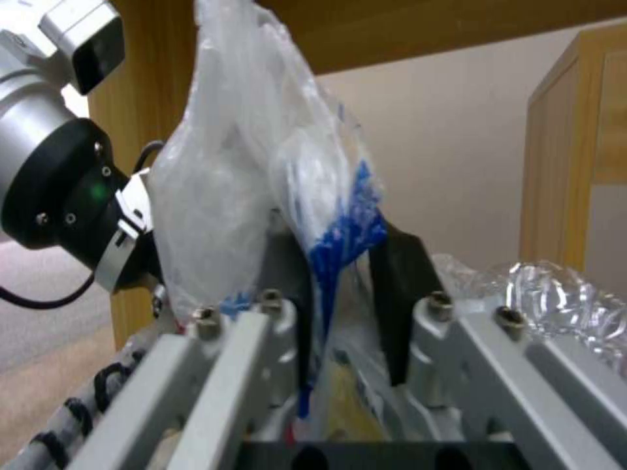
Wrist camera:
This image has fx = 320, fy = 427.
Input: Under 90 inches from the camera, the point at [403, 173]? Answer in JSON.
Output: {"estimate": true}
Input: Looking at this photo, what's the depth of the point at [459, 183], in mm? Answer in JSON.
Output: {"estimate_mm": 905}
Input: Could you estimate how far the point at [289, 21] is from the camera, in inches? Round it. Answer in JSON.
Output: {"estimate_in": 29}
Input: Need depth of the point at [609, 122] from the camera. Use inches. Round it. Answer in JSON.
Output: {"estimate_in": 10}
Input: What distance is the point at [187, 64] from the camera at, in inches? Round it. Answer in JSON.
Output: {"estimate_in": 28}
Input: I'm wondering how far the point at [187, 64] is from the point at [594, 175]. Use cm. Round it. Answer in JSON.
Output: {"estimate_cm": 73}
